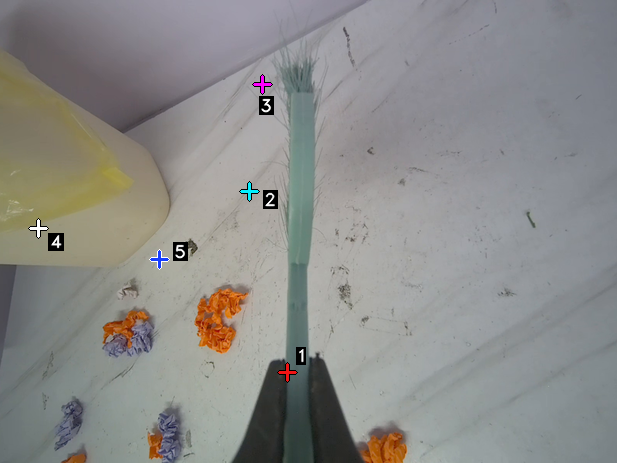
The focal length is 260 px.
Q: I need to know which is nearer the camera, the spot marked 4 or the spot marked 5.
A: Of the spot marked 4 and the spot marked 5, the one in front from the camera's view is the spot marked 4.
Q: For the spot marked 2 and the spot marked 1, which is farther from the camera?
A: Comparing how far the spot marked 2 and the spot marked 1 are from the camera, the farther is the spot marked 2.
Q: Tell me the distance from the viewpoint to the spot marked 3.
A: The z-distance from the camera to the spot marked 3 is 42.0 cm.
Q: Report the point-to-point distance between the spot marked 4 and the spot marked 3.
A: distance from the spot marked 4 to the spot marked 3 is roughly 35.8 cm
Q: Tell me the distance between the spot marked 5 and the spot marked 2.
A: Between the spot marked 5 and the spot marked 2, the distance is 19.3 cm.
